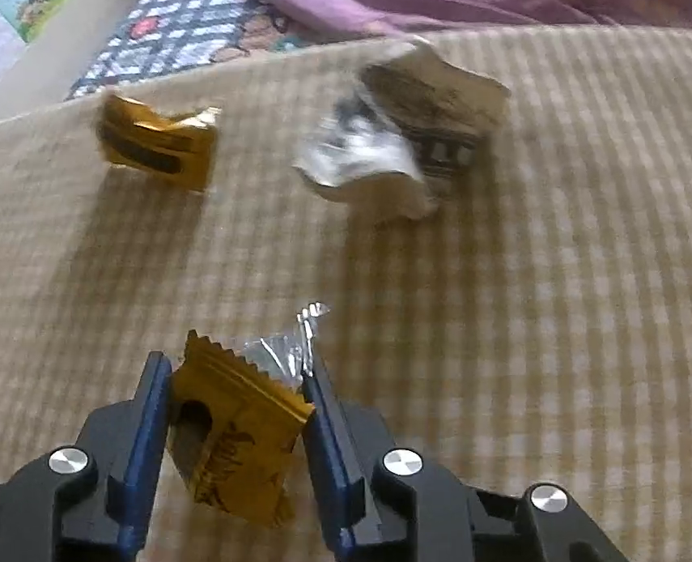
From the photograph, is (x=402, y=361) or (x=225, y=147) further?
(x=225, y=147)

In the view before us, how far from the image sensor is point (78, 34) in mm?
1726

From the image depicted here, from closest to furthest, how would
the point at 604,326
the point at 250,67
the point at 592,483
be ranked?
the point at 592,483, the point at 604,326, the point at 250,67

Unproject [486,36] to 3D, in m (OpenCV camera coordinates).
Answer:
(0.074, -0.115, 0.217)

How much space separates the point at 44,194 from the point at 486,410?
0.842 ft

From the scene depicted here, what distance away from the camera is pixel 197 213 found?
0.684 feet

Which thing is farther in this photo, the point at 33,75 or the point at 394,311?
the point at 33,75

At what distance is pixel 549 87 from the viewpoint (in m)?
0.19

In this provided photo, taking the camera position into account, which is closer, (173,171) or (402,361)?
(402,361)

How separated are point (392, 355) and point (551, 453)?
0.06 metres

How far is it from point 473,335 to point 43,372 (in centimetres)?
17.6

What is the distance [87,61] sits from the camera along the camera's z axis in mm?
1808

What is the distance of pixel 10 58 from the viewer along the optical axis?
1.42 metres

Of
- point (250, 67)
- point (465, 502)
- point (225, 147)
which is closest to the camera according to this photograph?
point (465, 502)

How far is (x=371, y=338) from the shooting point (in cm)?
16.3

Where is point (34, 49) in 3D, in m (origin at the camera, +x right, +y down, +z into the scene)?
(-1.195, -0.924, 1.529)

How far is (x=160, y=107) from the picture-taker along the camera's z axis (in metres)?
0.26

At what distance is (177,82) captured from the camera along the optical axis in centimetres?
26.2

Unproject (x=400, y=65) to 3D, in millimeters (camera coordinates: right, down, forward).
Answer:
(22, -75, 165)

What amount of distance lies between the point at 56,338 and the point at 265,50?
30.99 inches

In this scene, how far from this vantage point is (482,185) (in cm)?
18.1
